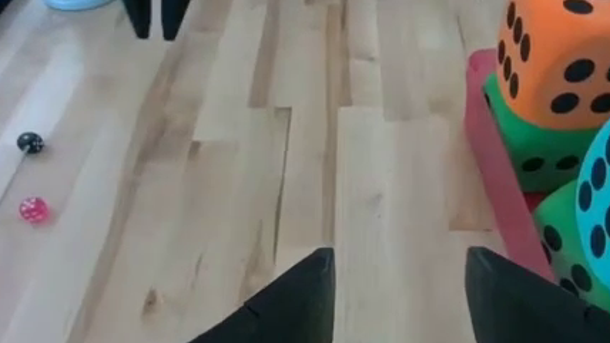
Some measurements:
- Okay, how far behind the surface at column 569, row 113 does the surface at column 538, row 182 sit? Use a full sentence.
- Depth-wise, the surface at column 538, row 182 exceeds the surface at column 569, row 113 by 0.067 meters.
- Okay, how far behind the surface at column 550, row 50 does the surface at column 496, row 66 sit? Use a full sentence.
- Depth-wise, the surface at column 496, row 66 exceeds the surface at column 550, row 50 by 0.101 meters.
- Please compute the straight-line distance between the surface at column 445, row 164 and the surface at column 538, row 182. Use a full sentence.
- The straight-line distance between the surface at column 445, row 164 and the surface at column 538, row 182 is 0.078 meters.
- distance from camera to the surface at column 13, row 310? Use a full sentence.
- From the viewpoint of this photo, the surface at column 13, row 310 is 0.338 meters away.
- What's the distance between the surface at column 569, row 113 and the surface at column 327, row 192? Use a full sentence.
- The vector from the surface at column 569, row 113 to the surface at column 327, row 192 has a length of 0.190 meters.
